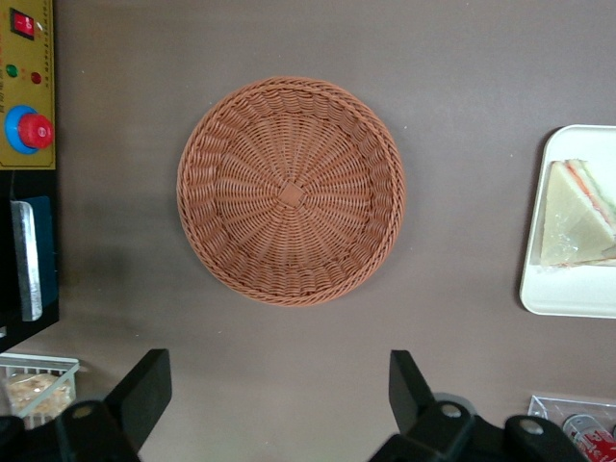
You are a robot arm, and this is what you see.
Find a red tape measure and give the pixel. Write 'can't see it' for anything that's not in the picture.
can't see it
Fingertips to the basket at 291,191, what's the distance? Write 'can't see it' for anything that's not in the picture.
About 14.6 inches
